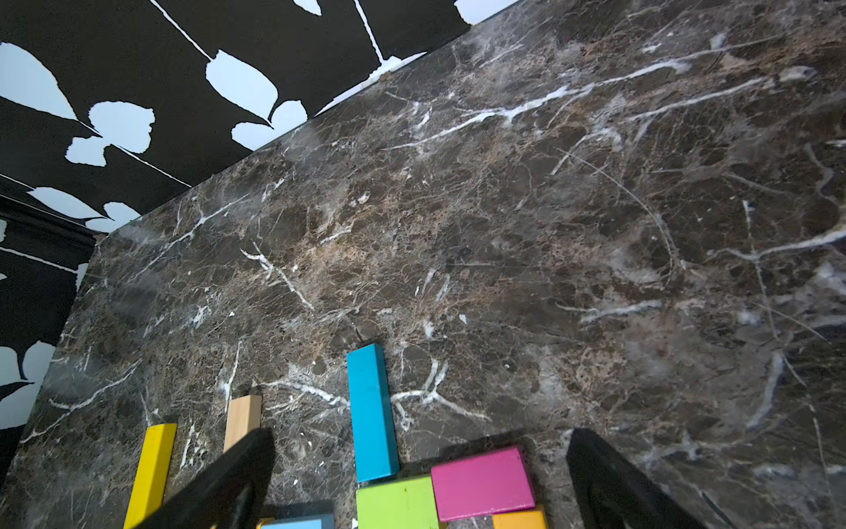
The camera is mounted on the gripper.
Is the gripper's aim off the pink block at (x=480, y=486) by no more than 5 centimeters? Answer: Nope
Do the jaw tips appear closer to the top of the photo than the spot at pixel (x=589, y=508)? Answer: Yep.
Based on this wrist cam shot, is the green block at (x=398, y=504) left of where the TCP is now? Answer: Yep
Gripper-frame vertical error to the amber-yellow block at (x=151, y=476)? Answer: The up/down move of the end effector in its own frame that lines it up with the amber-yellow block at (x=151, y=476) is 22.4 centimeters down.
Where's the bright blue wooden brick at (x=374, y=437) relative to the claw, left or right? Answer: Left.
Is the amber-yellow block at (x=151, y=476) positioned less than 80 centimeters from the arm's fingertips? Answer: Yep
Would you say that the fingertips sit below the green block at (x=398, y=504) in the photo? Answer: Nope.
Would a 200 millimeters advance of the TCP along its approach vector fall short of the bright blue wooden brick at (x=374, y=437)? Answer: Nope
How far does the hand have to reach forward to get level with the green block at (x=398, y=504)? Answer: Looks like 5.2 centimeters.
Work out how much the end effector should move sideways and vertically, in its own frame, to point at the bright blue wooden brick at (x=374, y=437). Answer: You'd move 3.4 centimeters to the left and 11.4 centimeters down.
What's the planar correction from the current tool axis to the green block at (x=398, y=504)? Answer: In gripper coordinates, pointing the fingers straight at the green block at (x=398, y=504) calls for a shift of 1.5 centimeters to the left and 13.3 centimeters down.
